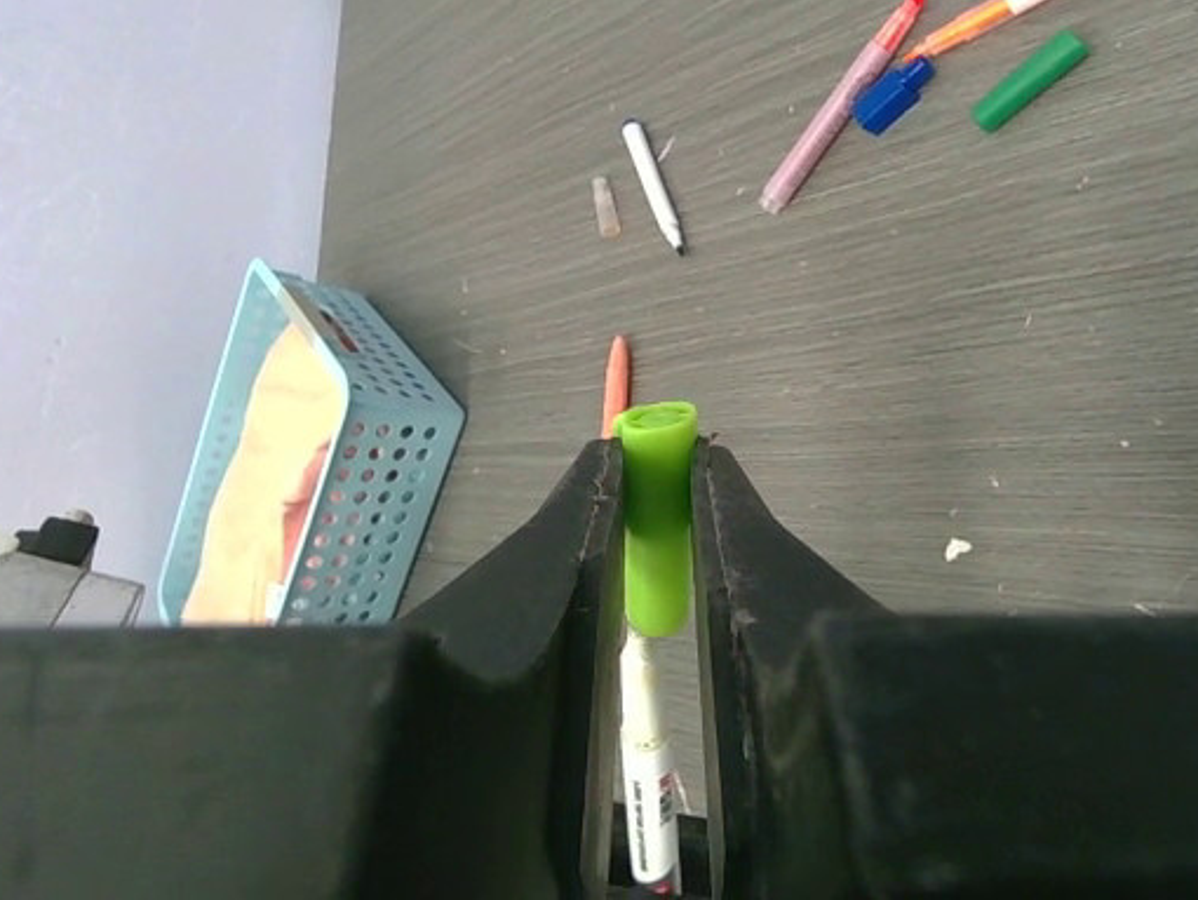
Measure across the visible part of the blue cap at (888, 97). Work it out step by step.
Actual size ≈ 3.4 cm
Endpoints: (859, 124), (929, 61)
Size in the image = √((929 - 859)² + (124 - 61)²) = 94 px
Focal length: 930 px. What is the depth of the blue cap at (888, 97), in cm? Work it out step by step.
Distance from the camera = focal length · actual size / size in the image = 930 · 3.4 / 94 = 33.6 cm
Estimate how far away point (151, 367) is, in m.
0.74
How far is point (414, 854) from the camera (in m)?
0.04
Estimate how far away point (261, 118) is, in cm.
81.2
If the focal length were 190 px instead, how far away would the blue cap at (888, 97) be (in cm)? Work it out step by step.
Distance from the camera = focal length · actual size / size in the image = 190 · 3.4 / 94 = 6.9 cm
